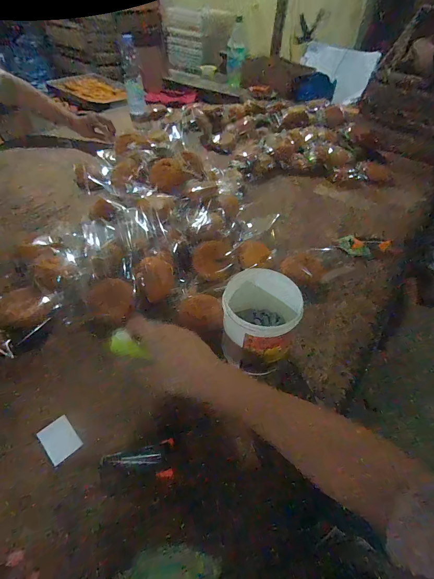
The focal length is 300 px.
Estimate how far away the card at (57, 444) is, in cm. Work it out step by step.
Endpoints: (49, 424), (70, 456)
Real size ≈ 5.1 cm
Size in pixels = √((70 - 49)² + (456 - 424)²) = 38 px
Depth = focal length · real size / size in pixels = 300 · 5.1 / 38 = 40.3 cm
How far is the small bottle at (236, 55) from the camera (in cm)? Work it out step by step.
Endpoints: (237, 16), (235, 87)
Real size ≈ 27.8 cm
Size in pixels = √((237 - 235)² + (87 - 16)²) = 71 px
Depth = focal length · real size / size in pixels = 300 · 27.8 / 71 = 117.5 cm
